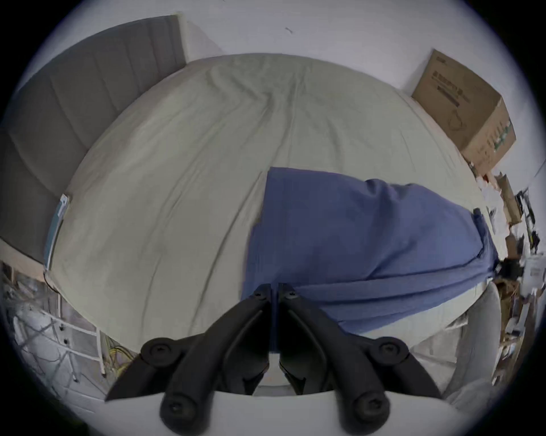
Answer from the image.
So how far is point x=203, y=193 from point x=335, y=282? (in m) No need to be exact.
0.16 metres
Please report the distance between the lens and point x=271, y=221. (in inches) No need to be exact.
6 inches
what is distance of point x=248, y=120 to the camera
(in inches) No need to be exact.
9 inches
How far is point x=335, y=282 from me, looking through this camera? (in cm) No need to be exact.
14 centimetres
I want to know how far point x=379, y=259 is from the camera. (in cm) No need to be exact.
14 centimetres
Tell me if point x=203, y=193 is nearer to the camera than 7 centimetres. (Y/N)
N
